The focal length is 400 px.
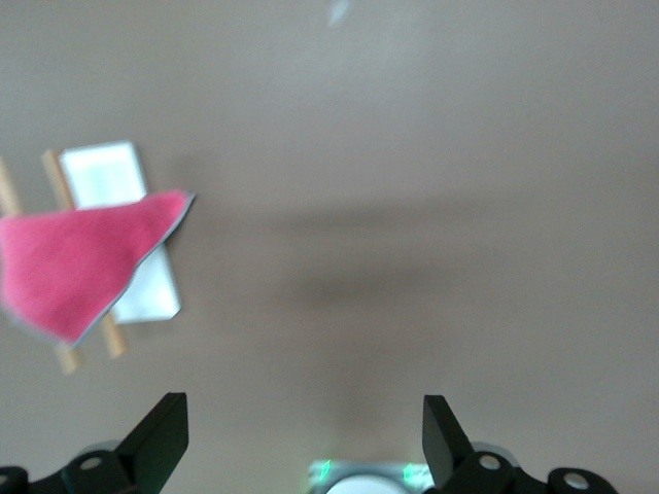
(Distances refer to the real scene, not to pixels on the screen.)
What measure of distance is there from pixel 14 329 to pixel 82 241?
1.053 feet

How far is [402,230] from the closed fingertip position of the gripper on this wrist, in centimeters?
36.2

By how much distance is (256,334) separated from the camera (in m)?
0.573

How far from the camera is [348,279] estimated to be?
53.1cm

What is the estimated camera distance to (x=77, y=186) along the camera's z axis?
0.520 m

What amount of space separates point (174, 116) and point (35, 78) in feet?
0.577

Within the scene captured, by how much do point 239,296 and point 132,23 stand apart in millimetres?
354

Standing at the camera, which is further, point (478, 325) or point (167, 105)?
point (478, 325)

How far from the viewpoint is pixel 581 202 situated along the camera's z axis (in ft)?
1.542

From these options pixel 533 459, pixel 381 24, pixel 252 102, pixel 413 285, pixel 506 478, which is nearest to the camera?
pixel 506 478

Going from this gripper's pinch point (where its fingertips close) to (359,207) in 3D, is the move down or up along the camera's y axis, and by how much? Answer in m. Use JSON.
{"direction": "up", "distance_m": 0.117}

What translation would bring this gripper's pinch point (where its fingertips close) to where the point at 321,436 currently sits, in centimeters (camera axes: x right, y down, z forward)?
(-0.7, 22.8, 45.8)

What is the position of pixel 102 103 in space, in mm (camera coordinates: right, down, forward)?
(-281, -181, 483)

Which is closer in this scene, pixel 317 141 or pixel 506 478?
pixel 506 478

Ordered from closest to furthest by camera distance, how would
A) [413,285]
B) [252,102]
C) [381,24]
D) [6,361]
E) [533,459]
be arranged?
[381,24]
[252,102]
[413,285]
[533,459]
[6,361]

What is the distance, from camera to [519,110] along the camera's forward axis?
1.452 ft

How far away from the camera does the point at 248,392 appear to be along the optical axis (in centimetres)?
60.9

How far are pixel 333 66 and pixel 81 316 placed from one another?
1.292 feet

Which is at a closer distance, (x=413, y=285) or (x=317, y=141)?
(x=317, y=141)

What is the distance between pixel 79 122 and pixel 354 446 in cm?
59.7

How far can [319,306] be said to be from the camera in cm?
54.8

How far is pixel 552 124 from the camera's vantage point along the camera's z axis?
0.444 m

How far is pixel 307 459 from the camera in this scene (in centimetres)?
64.1

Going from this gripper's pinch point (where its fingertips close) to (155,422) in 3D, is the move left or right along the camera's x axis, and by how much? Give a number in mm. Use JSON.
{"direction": "left", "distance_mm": 46}

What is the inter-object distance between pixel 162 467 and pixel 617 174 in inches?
20.80

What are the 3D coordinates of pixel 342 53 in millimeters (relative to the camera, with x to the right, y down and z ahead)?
(11, -220, 440)

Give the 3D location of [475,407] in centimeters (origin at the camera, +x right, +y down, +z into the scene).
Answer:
(20.7, 22.6, 57.7)
